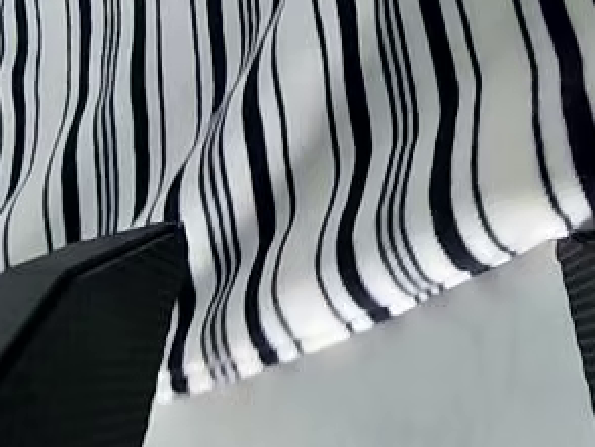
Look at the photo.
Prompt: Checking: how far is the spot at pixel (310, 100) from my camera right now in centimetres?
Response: 13

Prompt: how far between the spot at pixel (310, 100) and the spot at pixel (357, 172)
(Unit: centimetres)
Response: 2

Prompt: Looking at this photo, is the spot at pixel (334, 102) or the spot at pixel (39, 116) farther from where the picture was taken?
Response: spot at pixel (39, 116)

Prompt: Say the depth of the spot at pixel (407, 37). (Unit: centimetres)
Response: 12

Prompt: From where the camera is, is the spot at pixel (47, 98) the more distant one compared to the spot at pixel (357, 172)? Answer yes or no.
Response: yes

